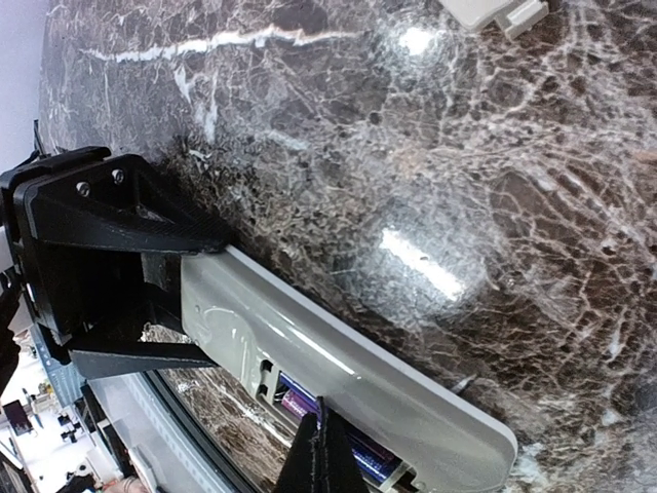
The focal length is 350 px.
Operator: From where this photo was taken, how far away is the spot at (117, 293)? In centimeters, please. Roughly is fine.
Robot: It's about 17 cm away.
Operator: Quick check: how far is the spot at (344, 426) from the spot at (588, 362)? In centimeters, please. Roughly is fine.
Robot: Best guess: 7 cm.
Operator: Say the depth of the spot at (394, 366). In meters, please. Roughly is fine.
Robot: I'd estimate 0.09 m.
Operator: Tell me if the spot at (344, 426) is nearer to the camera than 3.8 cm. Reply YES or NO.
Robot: NO
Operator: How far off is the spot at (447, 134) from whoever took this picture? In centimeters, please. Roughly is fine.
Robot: The depth is 7 cm.
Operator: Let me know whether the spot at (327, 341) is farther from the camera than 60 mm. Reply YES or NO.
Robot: YES
